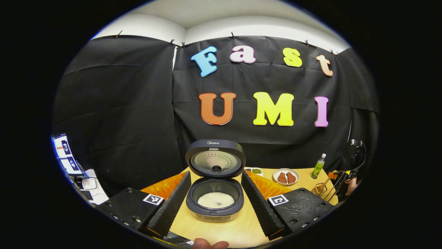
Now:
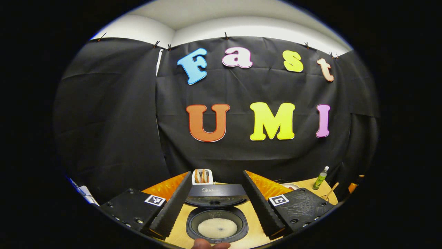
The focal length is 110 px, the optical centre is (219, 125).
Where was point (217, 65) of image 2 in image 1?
[225, 60]
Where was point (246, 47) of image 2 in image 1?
[250, 45]
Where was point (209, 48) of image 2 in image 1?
[218, 46]
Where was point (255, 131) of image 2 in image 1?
[257, 117]
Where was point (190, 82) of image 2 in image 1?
[202, 74]
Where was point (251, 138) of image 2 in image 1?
[254, 123]
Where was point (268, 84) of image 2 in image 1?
[269, 77]
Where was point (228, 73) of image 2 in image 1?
[235, 67]
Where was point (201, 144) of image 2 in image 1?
[210, 127]
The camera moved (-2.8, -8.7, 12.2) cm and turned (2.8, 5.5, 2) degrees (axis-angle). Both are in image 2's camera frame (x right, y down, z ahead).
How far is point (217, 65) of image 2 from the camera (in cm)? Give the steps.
Match in image 1: (225, 60)
Lens distortion: too large to triangulate
Depth ≈ 72.3 cm
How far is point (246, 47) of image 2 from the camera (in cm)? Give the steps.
Match in image 1: (250, 45)
Lens distortion: too large to triangulate
Depth ≈ 65.3 cm
